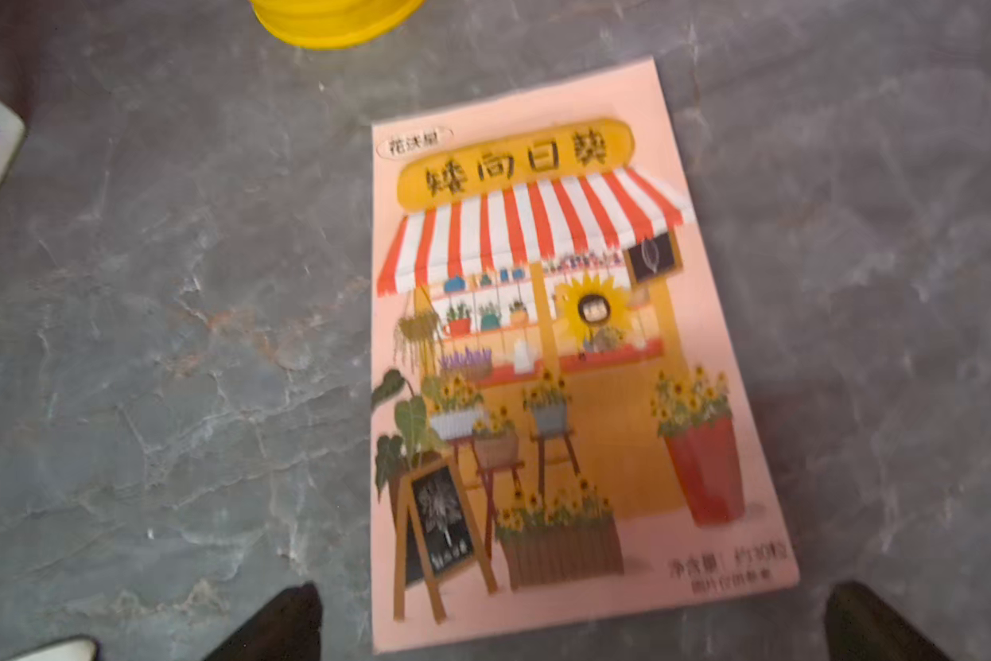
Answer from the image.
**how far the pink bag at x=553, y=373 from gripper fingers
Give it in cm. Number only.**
8.1

